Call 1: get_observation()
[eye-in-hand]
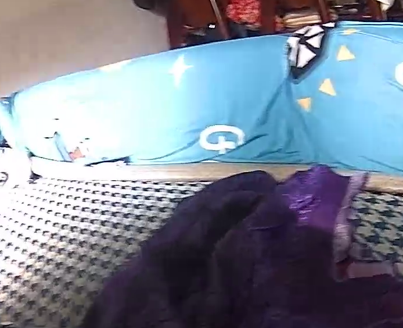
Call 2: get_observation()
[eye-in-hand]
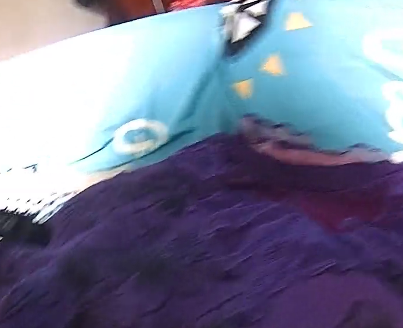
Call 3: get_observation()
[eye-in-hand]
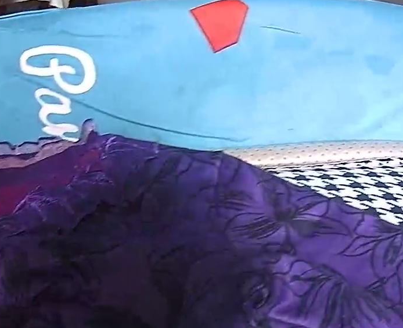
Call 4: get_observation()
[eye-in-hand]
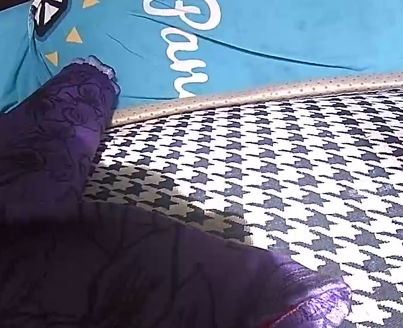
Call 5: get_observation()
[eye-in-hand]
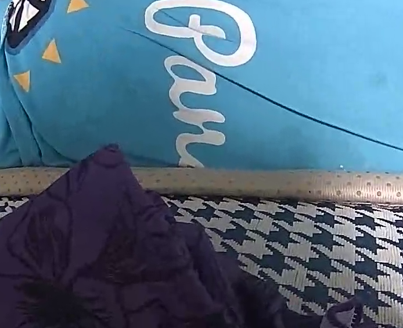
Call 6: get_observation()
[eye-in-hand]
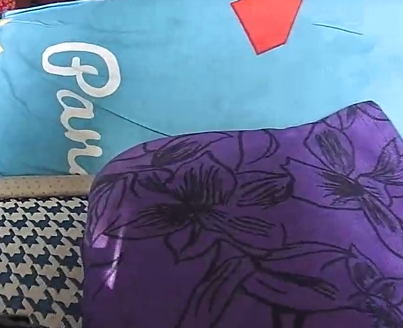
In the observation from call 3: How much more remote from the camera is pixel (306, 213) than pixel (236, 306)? ~10.0 cm.
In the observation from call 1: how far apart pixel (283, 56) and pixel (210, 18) ~139.7 cm.
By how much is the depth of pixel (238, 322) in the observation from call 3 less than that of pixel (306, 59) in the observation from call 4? 23.9 cm.
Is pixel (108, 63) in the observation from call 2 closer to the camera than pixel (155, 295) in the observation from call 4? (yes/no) No.
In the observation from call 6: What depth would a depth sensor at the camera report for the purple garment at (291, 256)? ~21.8 cm.
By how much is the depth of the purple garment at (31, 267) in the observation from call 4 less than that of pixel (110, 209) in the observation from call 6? 5.1 cm.
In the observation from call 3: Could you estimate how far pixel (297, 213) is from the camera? ~33.7 cm.
